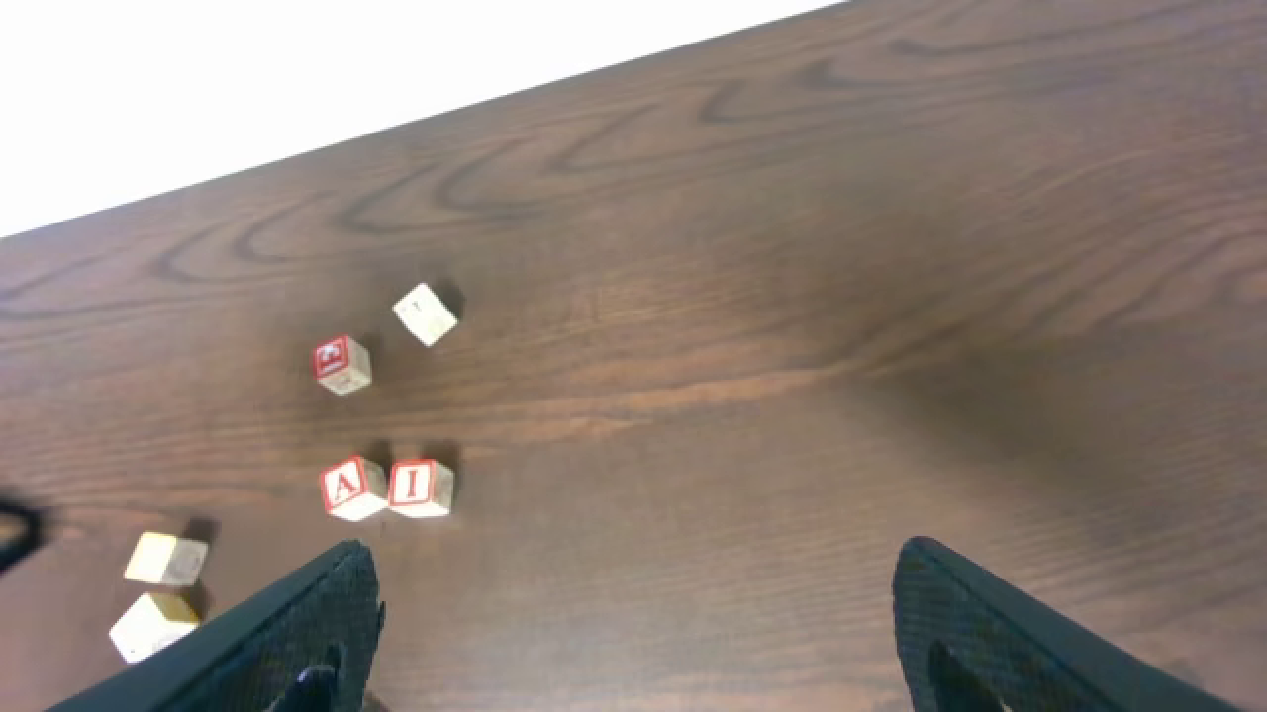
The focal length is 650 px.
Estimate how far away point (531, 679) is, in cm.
37.9
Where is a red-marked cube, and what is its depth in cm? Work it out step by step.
Location: (341, 356)
Endpoints: (331, 340), (353, 391)
Size in pixels = √((353 - 331)² + (391 - 340)²) = 56 px
Actual size ≈ 4.1 cm
Depth = focal length · actual size / size in pixels = 650 · 4.1 / 56 = 47.6 cm
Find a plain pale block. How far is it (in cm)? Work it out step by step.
Location: (428, 319)
Endpoints: (407, 295), (443, 335)
Size in pixels = √((443 - 407)² + (335 - 295)²) = 54 px
Actual size ≈ 3.9 cm
Depth = focal length · actual size / size in pixels = 650 · 3.9 / 54 = 46.9 cm
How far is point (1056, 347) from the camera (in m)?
0.395
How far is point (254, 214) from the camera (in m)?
0.607
